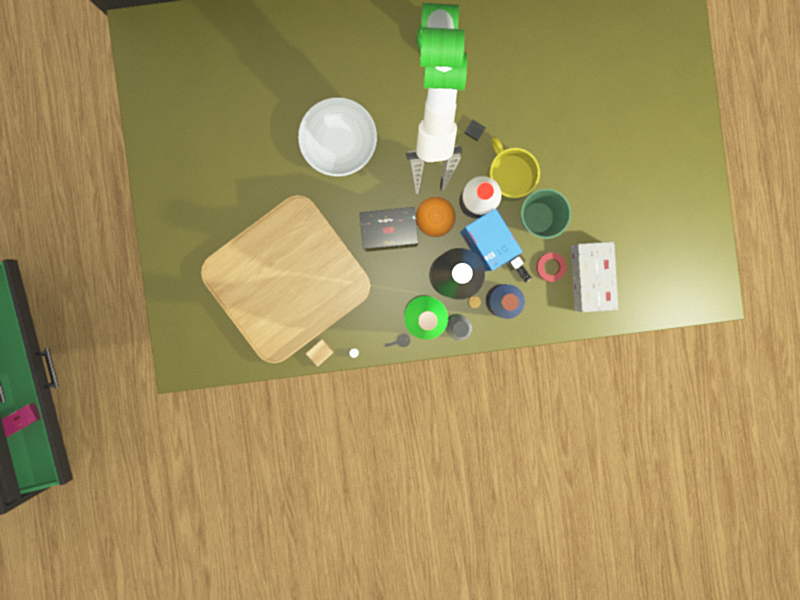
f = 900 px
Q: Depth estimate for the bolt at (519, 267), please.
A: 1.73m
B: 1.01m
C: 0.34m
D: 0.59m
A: A
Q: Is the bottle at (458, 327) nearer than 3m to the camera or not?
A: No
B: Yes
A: B
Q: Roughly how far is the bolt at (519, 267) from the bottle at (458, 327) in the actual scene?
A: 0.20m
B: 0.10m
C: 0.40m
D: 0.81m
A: A
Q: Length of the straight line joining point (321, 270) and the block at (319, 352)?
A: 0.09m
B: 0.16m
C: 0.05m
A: B
